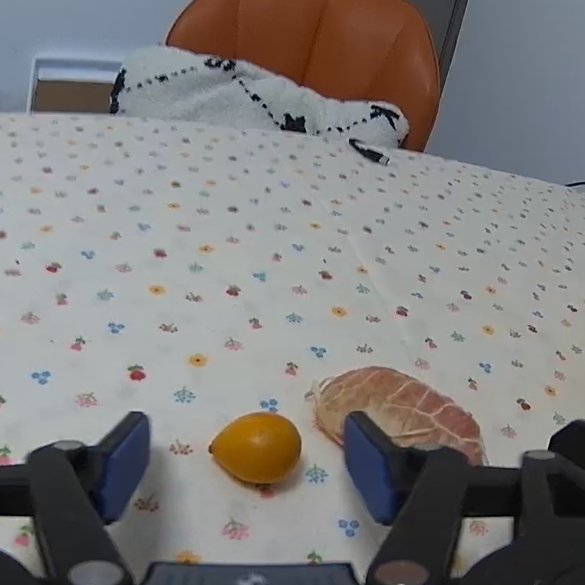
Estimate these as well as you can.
What is the true 3D distance from the peeled pomelo segment at (x=403, y=413) to the flowered tablecloth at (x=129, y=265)? Reply in plain English. The distance of the peeled pomelo segment from the flowered tablecloth is about 0.148m.
the small orange loquat-like fruit, width
Reply in plain English. Measured across, the small orange loquat-like fruit comes to 0.026m.
The flowered tablecloth or the small orange loquat-like fruit, which one's closer? Reply in plain English. Comparing the small orange loquat-like fruit with the flowered tablecloth, the nearer to the camera is the small orange loquat-like fruit.
